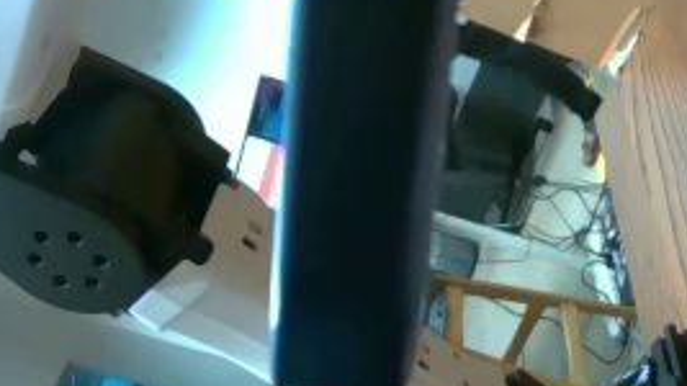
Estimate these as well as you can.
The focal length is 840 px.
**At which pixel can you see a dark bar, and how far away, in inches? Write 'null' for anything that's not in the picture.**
x=376, y=68, 2.4 inches

